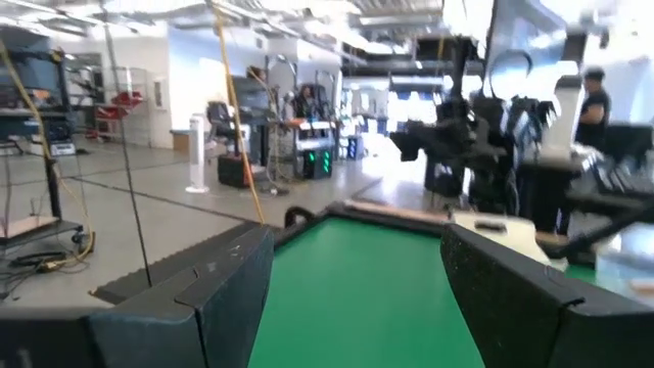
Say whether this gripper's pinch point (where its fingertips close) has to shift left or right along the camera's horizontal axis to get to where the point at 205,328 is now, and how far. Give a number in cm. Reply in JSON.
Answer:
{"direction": "left", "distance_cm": 3.3}

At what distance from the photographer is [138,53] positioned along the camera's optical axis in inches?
232.71

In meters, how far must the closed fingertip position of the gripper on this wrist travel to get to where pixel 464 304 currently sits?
0.035

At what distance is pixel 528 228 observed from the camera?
58.8 centimetres

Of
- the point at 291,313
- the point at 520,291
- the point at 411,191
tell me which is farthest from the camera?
the point at 411,191

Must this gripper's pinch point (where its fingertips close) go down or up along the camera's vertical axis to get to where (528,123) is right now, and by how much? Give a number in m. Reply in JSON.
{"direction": "up", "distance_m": 0.155}

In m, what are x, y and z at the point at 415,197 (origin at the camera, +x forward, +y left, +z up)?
(4.231, -1.093, -0.134)

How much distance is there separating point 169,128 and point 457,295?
264.89 inches

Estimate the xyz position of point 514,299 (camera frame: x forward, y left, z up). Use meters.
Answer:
(0.071, -0.040, -0.024)

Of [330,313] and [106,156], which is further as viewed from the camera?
[106,156]

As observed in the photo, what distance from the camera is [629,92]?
12.618 ft

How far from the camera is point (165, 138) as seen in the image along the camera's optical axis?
238.98 inches

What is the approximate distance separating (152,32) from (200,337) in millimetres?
7149

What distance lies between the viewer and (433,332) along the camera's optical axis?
1.322 feet

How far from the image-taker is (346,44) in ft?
17.204

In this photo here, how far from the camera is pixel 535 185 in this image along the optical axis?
1.010 metres

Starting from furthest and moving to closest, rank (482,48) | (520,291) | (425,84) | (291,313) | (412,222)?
(425,84) > (482,48) > (412,222) > (291,313) > (520,291)

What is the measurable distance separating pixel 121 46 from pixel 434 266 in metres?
7.166

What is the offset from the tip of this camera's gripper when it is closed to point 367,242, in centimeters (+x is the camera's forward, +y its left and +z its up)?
(56.3, -6.6, -9.4)

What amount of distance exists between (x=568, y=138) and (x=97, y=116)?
6692 millimetres

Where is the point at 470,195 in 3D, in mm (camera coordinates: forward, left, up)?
(699, -298, -18)

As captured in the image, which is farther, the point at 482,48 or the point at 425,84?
the point at 425,84

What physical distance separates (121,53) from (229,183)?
3777 millimetres

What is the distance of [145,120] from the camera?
6.039m

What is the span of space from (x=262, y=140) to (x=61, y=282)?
3.240 meters

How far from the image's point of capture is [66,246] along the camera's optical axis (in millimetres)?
2396
